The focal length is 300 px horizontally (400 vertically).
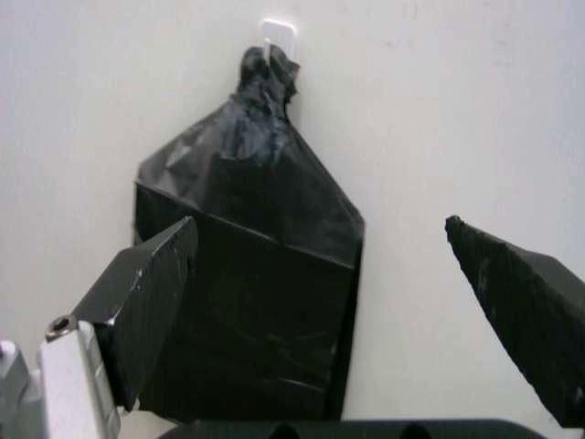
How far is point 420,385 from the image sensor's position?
410mm

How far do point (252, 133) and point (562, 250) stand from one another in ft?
1.283

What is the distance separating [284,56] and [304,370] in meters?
0.308

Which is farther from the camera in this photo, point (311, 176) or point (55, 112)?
point (55, 112)

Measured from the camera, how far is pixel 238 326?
410 mm

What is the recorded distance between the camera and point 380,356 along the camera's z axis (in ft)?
1.365

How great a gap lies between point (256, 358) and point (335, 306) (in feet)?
0.412

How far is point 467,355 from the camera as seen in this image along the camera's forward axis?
0.394 metres

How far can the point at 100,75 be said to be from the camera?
449 mm

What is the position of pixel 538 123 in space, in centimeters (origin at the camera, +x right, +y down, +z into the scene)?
(29.4, -8.5, 34.8)

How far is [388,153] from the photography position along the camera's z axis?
0.383 meters

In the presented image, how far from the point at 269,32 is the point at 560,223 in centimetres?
40.5

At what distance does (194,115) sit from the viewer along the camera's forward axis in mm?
429

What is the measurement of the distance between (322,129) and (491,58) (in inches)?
8.20

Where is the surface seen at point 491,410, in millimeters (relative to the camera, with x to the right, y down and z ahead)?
(271, 193, 397)

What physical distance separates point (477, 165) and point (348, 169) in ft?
0.515

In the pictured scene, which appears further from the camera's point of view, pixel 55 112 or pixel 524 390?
pixel 55 112

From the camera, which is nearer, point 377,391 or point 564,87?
point 564,87

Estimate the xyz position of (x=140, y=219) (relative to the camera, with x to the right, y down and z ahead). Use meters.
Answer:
(-0.209, 0.000, 0.411)

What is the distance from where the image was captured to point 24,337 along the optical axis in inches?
21.08

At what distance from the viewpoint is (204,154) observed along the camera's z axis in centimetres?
38.3
